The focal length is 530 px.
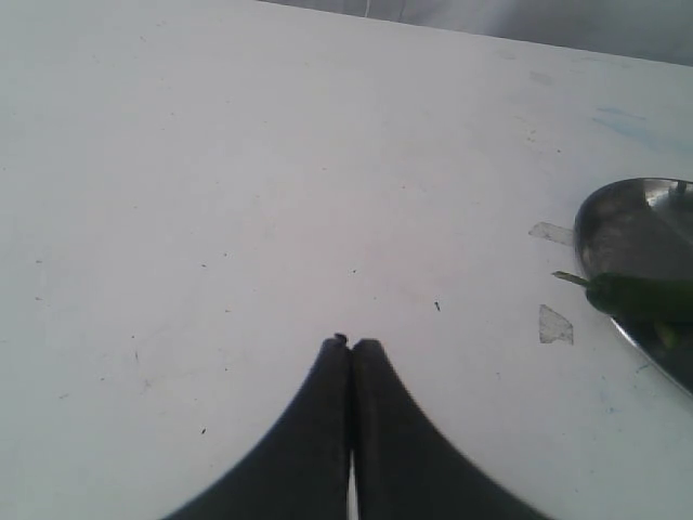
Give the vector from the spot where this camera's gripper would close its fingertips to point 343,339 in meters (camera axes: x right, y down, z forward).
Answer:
(-0.002, 0.028, 0.187)

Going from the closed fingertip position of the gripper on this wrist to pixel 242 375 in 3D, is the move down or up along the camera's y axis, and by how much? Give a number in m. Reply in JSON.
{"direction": "down", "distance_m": 0.042}

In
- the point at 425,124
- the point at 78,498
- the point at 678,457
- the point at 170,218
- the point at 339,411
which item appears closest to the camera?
the point at 339,411

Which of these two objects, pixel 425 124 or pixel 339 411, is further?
pixel 425 124

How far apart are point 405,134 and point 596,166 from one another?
18.1 cm

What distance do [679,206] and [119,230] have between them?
437mm

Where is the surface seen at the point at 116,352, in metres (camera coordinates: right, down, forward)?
(-0.120, 0.061, 0.281)

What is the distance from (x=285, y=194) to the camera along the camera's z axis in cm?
40.3

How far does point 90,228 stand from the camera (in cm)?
34.5

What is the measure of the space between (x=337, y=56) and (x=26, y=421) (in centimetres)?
47.8

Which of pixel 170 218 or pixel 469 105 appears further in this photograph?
pixel 469 105

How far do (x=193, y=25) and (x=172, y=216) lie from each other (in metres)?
0.336

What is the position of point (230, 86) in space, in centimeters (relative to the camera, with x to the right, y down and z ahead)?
(-11.1, -14.5, 51.8)

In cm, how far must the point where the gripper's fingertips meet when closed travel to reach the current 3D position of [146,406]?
18.1

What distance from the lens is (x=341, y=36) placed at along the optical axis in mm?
652

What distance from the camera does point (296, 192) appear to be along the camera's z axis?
0.408m

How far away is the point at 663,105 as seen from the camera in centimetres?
63.2

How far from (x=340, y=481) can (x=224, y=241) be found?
11.82 inches

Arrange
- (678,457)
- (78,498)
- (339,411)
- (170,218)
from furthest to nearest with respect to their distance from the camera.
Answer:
(170,218)
(678,457)
(78,498)
(339,411)

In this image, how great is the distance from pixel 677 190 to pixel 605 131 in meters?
0.127

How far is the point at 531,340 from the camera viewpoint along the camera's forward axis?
1.096ft

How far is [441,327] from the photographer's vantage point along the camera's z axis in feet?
1.081

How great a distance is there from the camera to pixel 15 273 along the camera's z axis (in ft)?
1.013

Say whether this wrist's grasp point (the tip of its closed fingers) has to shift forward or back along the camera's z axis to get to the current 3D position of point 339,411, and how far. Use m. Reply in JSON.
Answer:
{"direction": "back", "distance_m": 0.034}

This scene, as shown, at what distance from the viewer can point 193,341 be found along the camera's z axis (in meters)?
0.294

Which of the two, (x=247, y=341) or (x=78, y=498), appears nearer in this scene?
(x=78, y=498)

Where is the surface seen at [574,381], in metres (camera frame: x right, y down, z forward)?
(0.135, 0.086, 0.316)
